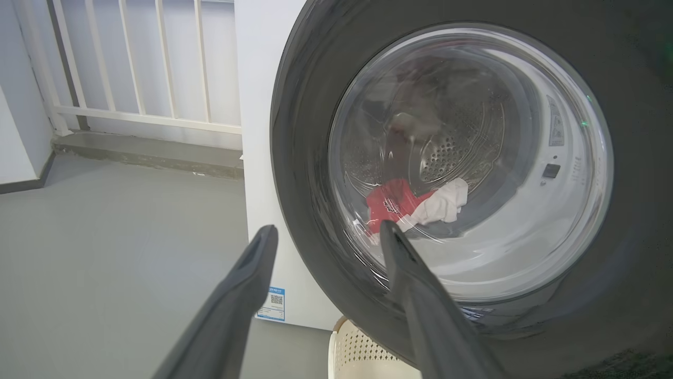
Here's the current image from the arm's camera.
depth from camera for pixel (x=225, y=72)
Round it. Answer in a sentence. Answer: Seen from the camera, pixel (x=225, y=72) lies at a depth of 101 cm.
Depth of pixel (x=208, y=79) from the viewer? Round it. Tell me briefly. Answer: Pixel (x=208, y=79) appears at a camera distance of 103 cm.
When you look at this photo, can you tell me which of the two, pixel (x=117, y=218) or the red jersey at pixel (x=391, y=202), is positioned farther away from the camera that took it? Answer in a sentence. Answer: Between the red jersey at pixel (x=391, y=202) and pixel (x=117, y=218), the one that lies farther from the camera is pixel (x=117, y=218).
